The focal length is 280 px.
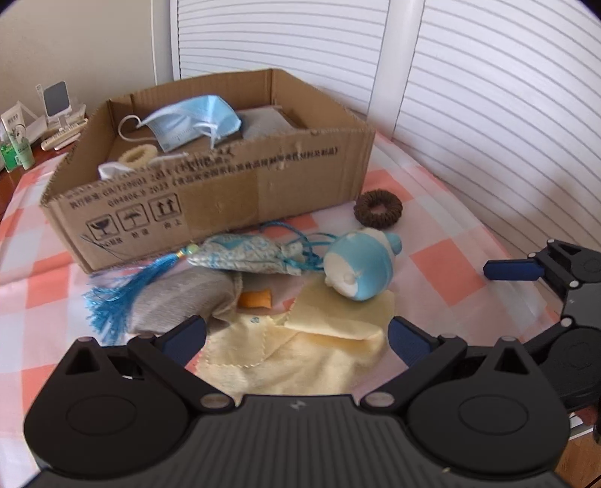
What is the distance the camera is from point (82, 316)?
160 millimetres

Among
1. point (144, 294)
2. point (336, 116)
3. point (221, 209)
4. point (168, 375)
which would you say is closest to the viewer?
point (168, 375)

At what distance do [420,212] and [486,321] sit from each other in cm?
12.5

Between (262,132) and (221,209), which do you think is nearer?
(221,209)

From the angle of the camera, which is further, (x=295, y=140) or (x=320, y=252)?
(x=320, y=252)

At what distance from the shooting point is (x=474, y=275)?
208mm

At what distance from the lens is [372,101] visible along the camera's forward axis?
384 millimetres

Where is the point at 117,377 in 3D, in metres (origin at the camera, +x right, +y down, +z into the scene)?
(-0.049, 0.035, 0.060)

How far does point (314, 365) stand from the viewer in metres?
0.146

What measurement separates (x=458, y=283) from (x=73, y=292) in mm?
316

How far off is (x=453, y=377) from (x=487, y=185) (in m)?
0.366

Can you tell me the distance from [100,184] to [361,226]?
0.673 feet

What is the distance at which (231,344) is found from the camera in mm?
159

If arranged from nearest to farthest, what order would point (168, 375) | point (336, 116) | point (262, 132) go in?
point (168, 375)
point (336, 116)
point (262, 132)

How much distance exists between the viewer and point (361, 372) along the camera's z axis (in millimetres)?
153

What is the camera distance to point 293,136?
17.4cm

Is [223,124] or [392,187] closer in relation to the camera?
[223,124]

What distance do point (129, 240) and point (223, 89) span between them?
0.906 ft

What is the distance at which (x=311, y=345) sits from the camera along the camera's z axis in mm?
152

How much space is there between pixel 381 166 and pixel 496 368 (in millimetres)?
278

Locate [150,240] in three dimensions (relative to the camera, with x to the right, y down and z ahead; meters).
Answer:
(-0.108, -0.009, 0.186)

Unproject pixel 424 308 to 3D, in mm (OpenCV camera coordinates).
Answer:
(94, 41, 188)

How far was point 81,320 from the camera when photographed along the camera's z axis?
0.159 m
